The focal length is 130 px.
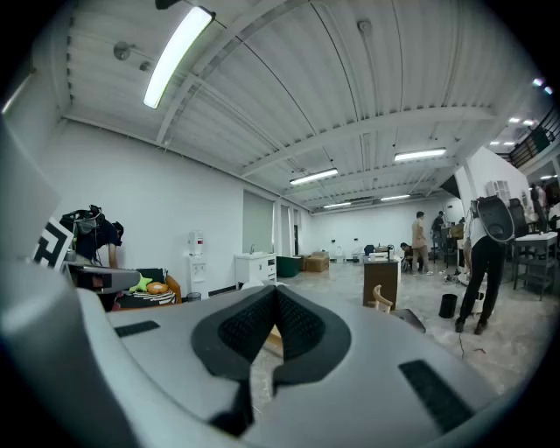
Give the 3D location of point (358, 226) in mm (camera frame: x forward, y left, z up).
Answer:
(4977, -3231, -210)

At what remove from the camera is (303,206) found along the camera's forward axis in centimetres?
550.4

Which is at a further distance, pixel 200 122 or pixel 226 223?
pixel 226 223

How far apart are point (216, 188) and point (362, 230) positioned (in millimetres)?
5375

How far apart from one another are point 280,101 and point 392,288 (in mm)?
2955

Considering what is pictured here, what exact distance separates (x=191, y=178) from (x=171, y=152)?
0.644 m

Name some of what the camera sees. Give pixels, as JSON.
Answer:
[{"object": "coffee table", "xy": [270, 336]}]

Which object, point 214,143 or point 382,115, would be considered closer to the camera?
point 382,115

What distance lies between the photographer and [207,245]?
7.995ft

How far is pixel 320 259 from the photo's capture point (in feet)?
14.495

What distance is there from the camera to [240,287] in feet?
9.416

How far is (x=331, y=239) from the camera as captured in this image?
5339 millimetres

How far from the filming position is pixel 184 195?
7.034 ft

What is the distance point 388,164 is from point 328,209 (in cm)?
286.6

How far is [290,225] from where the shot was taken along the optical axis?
5.249 m

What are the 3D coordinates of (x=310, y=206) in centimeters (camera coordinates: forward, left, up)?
(553.0, -129.3, 64.3)

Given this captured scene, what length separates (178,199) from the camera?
80.32 inches

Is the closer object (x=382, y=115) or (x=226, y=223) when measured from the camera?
(x=382, y=115)
